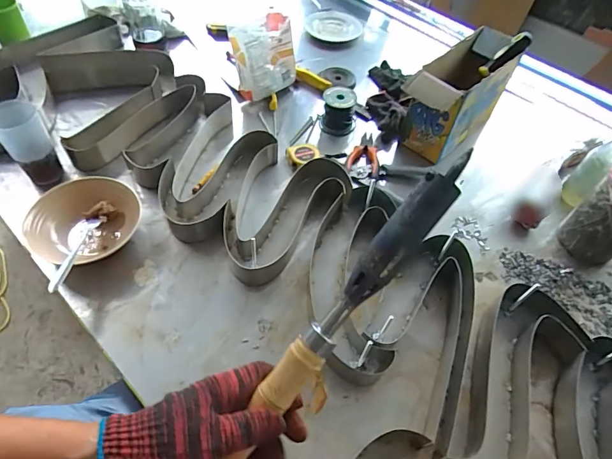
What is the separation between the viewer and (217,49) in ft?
3.380

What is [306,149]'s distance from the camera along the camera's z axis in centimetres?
80.7

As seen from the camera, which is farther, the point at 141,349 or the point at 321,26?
the point at 321,26

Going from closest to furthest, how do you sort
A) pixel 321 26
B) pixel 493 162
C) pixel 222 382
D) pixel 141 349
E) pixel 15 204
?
pixel 222 382 < pixel 141 349 < pixel 15 204 < pixel 493 162 < pixel 321 26

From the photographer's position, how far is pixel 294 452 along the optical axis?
0.516m

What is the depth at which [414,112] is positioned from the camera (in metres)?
0.811

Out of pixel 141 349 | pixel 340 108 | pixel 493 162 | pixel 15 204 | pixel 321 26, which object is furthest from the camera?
pixel 321 26

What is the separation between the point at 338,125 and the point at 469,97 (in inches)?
10.66

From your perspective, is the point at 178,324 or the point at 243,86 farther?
the point at 243,86

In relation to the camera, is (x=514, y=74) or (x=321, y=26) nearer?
(x=514, y=74)

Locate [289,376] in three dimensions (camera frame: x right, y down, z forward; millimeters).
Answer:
(-14, 118, 331)

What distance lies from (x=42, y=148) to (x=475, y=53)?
857mm

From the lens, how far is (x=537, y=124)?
0.937m

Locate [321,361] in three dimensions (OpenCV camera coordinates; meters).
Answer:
(0.013, 0.107, 0.334)

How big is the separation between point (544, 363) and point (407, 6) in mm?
1172

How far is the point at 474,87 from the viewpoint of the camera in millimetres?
727

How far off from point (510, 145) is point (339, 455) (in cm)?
79.5

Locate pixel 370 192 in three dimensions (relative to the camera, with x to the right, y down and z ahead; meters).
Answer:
(0.113, -0.064, 0.724)

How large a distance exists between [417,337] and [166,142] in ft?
1.917

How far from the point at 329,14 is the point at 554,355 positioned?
3.154ft

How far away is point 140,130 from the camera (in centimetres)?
80.9

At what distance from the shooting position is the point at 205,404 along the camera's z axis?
1.027 feet

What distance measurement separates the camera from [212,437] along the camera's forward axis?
0.987 feet
